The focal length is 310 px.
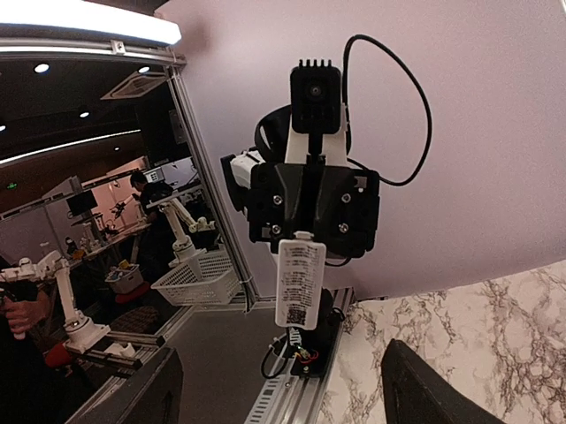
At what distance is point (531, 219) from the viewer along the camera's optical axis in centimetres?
55.2

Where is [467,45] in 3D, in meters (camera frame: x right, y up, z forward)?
(0.408, 0.351, 0.496)

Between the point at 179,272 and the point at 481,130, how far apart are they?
1.087m

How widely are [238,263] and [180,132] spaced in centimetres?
45.3

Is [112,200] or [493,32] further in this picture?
[112,200]

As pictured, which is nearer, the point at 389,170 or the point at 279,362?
the point at 279,362

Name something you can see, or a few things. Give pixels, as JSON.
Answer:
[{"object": "thin white plate", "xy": [301, 283]}]

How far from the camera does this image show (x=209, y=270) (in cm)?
116.5

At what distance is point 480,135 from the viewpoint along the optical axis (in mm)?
548

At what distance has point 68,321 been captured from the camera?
801 mm

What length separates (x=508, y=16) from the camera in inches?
17.19

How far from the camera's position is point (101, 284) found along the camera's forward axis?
2646mm

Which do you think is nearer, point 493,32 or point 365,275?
point 493,32

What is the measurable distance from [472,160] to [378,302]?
0.395 m

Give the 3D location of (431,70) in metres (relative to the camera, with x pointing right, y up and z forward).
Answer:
(0.328, 0.295, 0.541)

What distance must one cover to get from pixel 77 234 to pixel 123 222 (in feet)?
2.740

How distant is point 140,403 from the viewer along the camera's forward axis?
6.1 centimetres

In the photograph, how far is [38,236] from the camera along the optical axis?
2.653m
